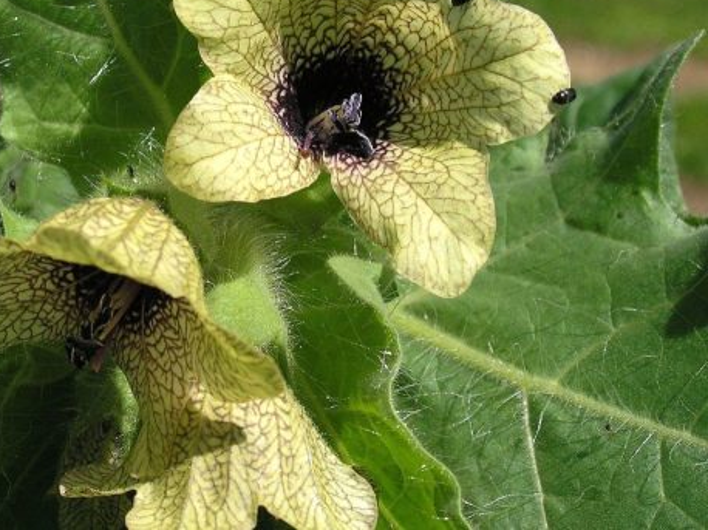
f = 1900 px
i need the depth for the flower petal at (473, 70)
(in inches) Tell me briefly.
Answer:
5 inches from the camera.
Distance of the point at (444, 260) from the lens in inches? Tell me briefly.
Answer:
Depth: 5 inches.
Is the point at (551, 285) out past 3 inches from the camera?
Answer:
yes
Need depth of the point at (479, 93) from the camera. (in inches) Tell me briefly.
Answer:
Depth: 5 inches.
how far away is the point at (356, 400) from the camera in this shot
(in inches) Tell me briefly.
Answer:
About 5 inches.
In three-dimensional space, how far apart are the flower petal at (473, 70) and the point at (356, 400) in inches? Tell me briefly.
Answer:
Just about 1 inch.
